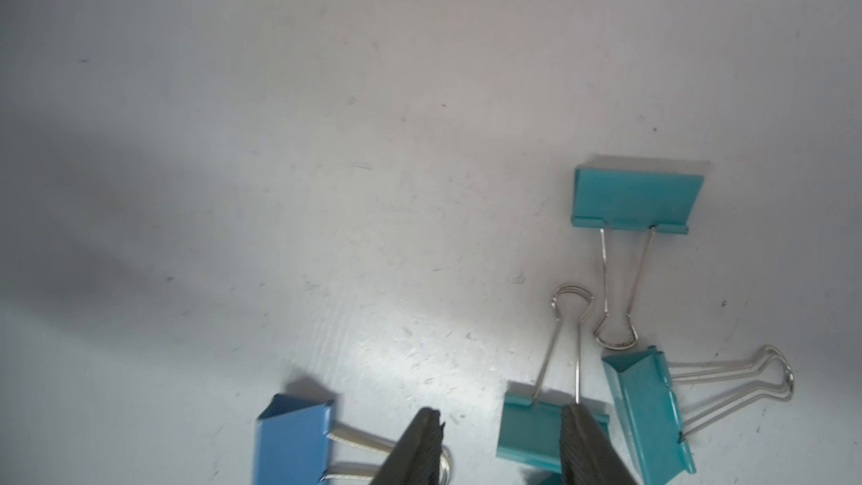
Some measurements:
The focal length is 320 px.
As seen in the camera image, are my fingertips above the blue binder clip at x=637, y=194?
No.
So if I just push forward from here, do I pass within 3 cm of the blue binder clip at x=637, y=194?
No.
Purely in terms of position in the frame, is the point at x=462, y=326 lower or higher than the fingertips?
Higher.
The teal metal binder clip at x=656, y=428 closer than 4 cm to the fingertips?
No.
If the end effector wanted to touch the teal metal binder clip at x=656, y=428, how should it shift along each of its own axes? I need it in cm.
Right 7.7 cm / down 4.8 cm / forward 2.9 cm.
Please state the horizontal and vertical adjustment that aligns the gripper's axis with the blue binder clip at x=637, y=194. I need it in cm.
Right 6.8 cm / up 3.8 cm.
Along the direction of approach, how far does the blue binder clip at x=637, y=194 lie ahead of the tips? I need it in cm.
7.0 cm.
